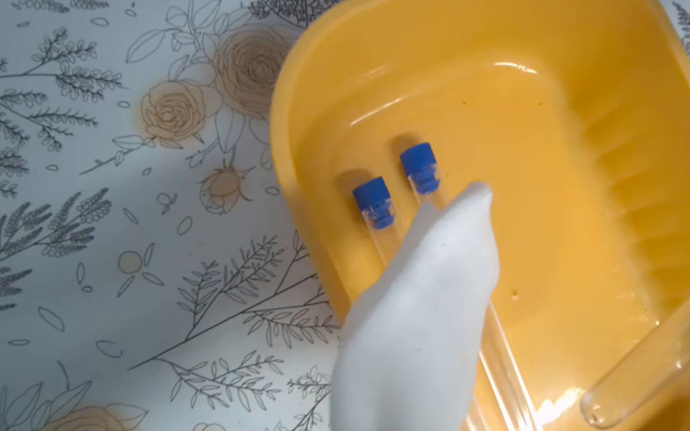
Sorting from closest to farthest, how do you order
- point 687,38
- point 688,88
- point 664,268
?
point 688,88 → point 664,268 → point 687,38

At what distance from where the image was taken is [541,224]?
0.20 metres

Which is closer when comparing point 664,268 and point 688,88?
point 688,88

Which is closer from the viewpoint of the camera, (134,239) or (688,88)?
(688,88)

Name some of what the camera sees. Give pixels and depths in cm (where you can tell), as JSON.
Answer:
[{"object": "tray", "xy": [610, 0], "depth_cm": 16.3}, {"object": "white cloth", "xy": [417, 336]}]

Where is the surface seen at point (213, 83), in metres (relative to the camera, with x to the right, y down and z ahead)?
(-0.058, -0.056, 0.208)

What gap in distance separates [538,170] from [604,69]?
5.2 cm

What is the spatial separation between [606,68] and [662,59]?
0.087ft

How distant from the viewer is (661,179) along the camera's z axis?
0.573ft

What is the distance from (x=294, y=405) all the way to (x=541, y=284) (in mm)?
128

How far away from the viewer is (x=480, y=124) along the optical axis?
207 millimetres

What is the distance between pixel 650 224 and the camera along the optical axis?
0.19 meters

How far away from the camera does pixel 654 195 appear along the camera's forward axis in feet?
0.59

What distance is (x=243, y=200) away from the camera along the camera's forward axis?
0.20 meters

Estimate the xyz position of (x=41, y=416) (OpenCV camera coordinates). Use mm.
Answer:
(-118, 75, 182)

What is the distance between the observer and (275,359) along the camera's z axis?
189 mm

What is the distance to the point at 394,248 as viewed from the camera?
0.625 ft

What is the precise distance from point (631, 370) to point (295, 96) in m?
0.20
